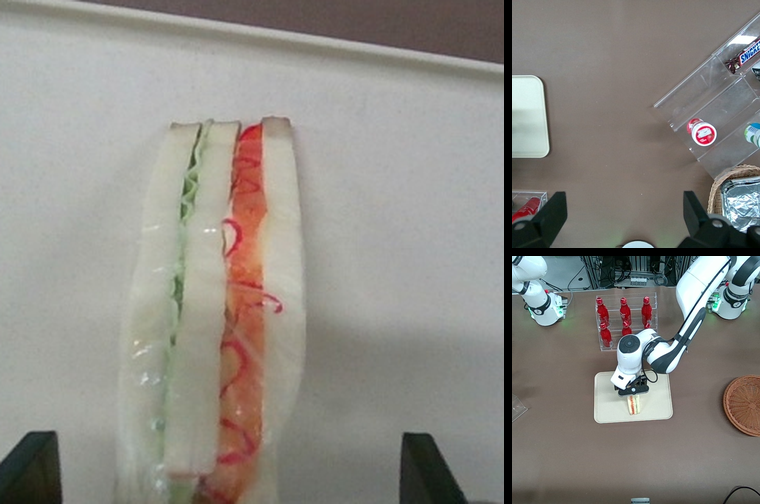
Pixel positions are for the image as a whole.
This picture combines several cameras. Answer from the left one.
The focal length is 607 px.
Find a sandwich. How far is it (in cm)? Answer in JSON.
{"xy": [209, 334], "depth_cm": 15.7}
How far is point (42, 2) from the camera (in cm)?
22.0
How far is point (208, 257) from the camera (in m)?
0.17
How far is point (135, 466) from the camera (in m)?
0.14
